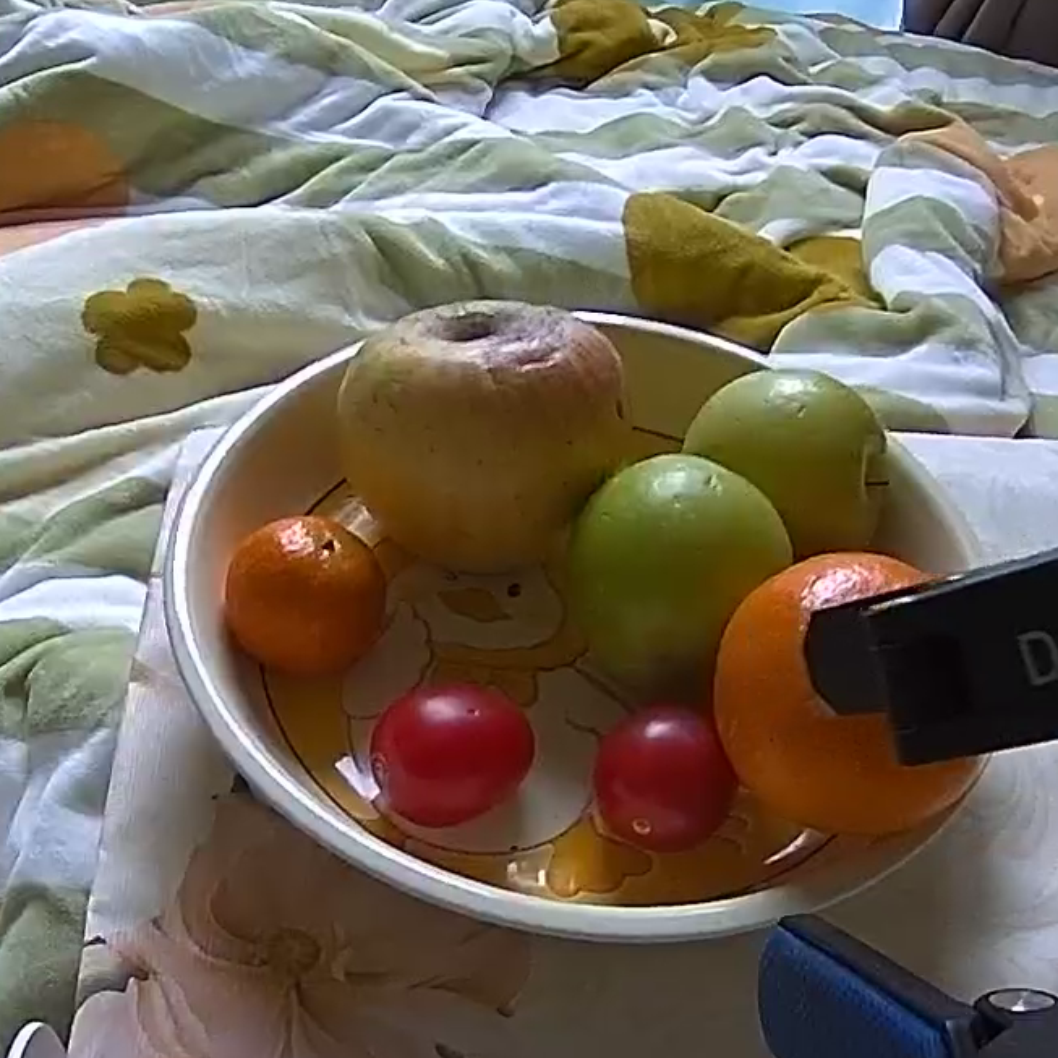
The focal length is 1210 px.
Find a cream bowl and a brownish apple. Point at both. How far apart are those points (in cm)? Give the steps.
Cream bowl: at (209, 563), depth ≈ 27.3 cm
Brownish apple: at (477, 449), depth ≈ 26.2 cm
Difference in the image plane ≈ 6.4 cm
Depth difference = 27.3 − 26.2 = 1.1 cm
Straight-line distance = √(difference in the image plane² + depth difference²) = √(6.4² + 1.1²) = 6.5 cm
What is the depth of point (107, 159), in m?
0.761
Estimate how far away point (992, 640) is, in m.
0.130
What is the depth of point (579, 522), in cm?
26.2
